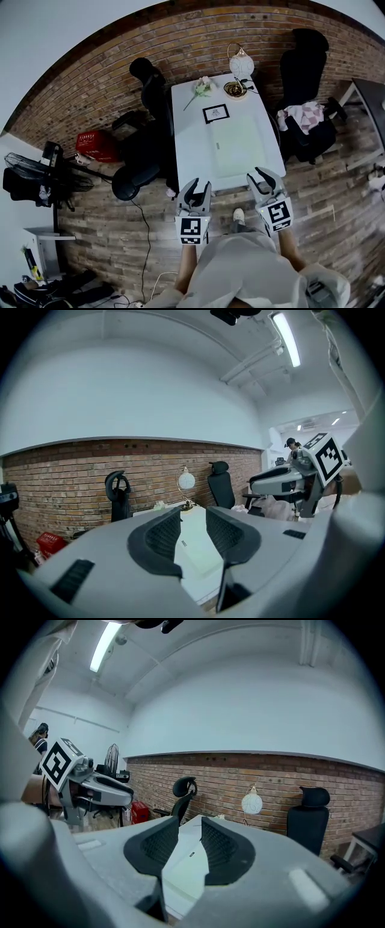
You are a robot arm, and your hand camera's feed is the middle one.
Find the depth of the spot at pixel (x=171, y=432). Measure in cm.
About 82.1 cm
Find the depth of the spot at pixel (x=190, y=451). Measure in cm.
About 107.3 cm
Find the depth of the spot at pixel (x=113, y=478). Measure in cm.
About 37.1 cm
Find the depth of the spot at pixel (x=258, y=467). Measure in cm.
About 220.1 cm
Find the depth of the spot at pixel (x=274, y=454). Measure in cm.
About 318.7 cm
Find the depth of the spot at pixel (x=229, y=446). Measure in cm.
About 148.8 cm
